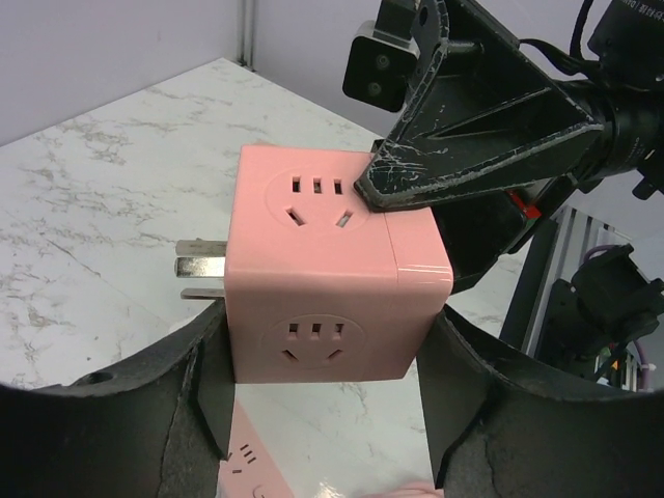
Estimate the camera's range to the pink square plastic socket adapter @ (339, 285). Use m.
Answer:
The camera is 0.103 meters from the pink square plastic socket adapter @ (339, 285).
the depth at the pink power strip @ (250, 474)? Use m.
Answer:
It's roughly 0.336 meters from the lens.
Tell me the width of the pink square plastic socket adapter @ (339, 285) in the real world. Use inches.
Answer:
Approximately 2.3 inches.
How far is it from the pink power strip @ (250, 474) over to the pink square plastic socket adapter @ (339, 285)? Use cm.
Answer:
30.3 centimeters
